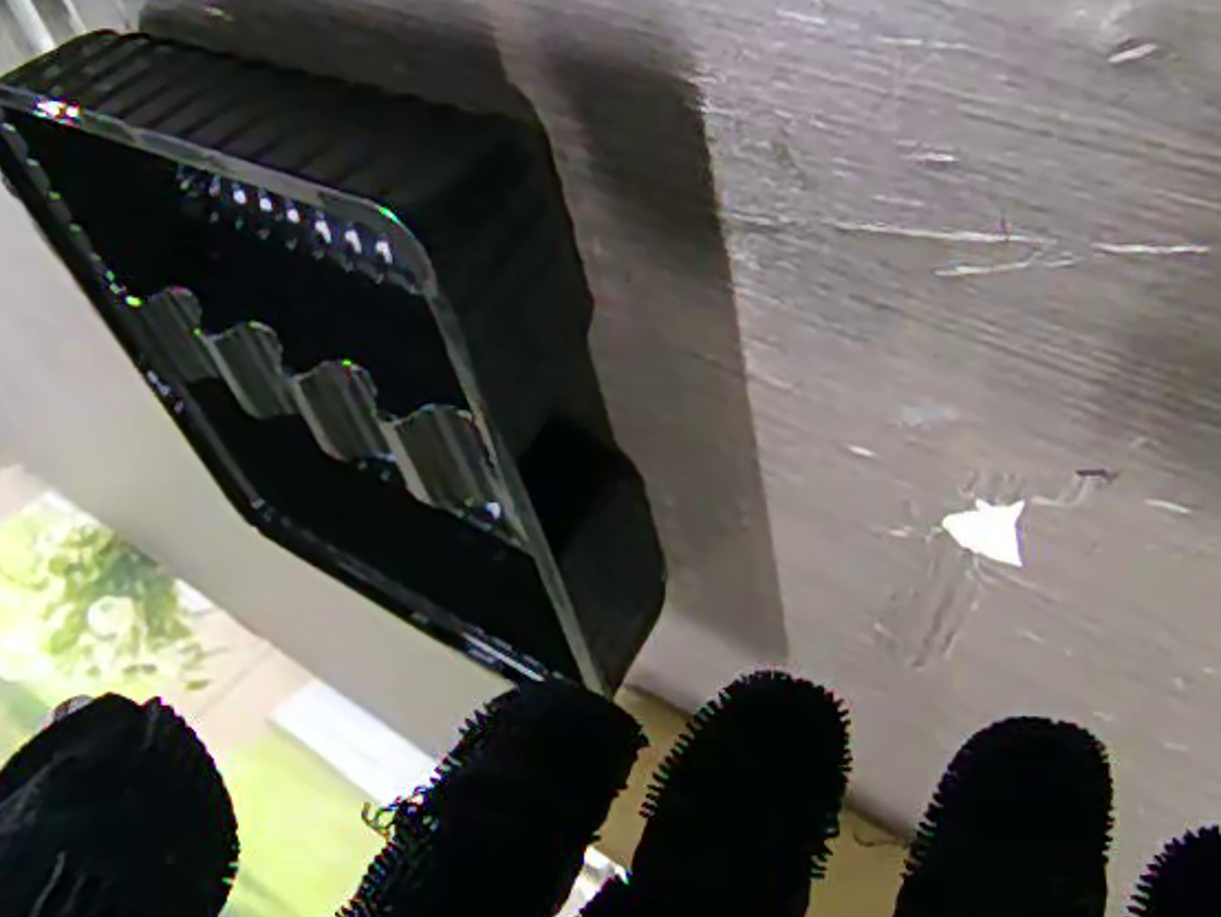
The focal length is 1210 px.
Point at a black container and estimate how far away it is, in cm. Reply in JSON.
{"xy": [225, 256], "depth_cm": 27.6}
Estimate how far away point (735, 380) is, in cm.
20.9
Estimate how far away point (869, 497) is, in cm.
20.8
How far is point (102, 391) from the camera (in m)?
0.54
